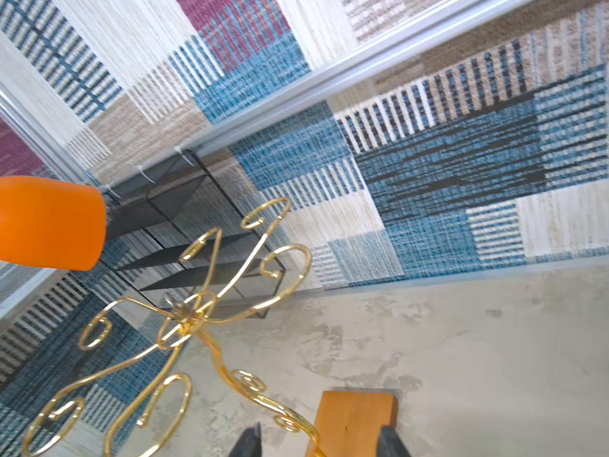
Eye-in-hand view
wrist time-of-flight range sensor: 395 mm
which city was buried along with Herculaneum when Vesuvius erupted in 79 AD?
Pompeii
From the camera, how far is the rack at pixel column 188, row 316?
273 mm
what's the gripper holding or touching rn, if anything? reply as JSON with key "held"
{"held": "gold curled-wire stand"}
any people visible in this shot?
No, there's nobody in view.
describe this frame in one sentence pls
A tilted wrist-camera view of a gold curly metal stand near the gripper, with an orange object at the left, a black wire shelf, a wooden block on a mottled pale surface, and blue, white, beige and maroon patchwork-patterned fabric or covering behind.
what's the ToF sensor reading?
The ToF sensor reads 395 mm.
